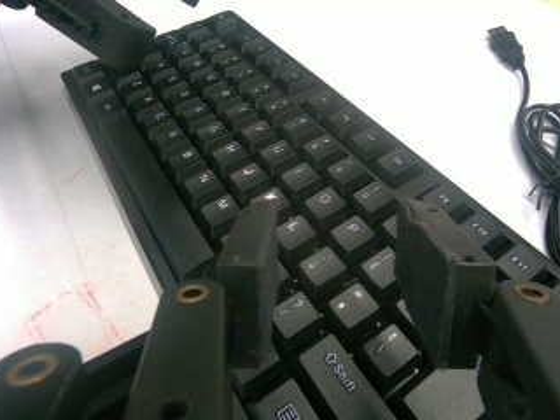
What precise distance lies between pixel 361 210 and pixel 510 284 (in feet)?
0.306

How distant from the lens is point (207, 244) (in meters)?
0.156

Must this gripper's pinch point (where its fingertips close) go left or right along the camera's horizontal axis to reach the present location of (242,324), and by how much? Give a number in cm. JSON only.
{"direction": "left", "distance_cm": 2.3}

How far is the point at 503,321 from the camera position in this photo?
0.061 metres

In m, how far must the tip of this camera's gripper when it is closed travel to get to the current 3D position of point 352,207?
0.054

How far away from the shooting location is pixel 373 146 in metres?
0.178

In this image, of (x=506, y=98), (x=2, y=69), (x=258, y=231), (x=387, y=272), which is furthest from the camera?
(x=2, y=69)

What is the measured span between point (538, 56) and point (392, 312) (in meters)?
0.238

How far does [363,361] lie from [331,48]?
226 mm

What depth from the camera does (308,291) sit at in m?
0.142

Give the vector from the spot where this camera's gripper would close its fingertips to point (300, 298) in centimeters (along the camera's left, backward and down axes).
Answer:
(0.9, -2.5, 2.5)

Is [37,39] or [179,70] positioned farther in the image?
[37,39]

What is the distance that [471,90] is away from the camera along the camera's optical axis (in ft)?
0.777

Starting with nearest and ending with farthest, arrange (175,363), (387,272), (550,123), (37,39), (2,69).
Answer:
(175,363) → (387,272) → (550,123) → (2,69) → (37,39)

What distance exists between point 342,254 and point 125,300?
9.3 centimetres

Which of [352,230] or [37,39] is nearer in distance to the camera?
[352,230]

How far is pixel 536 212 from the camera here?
176mm

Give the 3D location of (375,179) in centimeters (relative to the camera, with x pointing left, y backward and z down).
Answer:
(-4.3, -17.0, -1.4)

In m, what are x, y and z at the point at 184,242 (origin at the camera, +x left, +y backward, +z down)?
(0.039, -0.158, 0.013)

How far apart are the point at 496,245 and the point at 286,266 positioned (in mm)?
82

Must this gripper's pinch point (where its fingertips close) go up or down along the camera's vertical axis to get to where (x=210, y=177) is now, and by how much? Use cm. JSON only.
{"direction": "up", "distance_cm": 2.1}

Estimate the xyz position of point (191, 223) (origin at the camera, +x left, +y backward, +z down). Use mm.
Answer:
(37, -164, 6)

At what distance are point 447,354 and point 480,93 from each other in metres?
0.214

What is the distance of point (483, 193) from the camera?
186 mm

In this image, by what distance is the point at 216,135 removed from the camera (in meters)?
0.194

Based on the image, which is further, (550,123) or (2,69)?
(2,69)

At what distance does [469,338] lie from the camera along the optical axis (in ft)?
0.234
